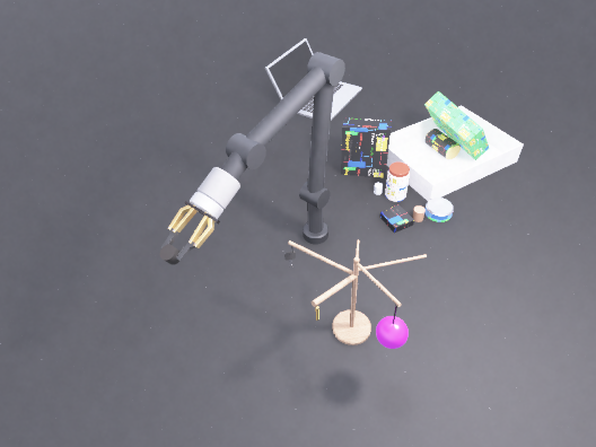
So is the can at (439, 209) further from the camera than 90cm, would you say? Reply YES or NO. YES
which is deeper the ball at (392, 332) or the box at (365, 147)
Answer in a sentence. The box is more distant.
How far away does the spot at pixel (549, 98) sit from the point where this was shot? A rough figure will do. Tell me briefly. About 190cm from the camera.
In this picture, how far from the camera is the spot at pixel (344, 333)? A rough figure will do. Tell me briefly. 116cm from the camera.
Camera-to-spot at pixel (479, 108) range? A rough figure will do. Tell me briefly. Depth: 187cm.
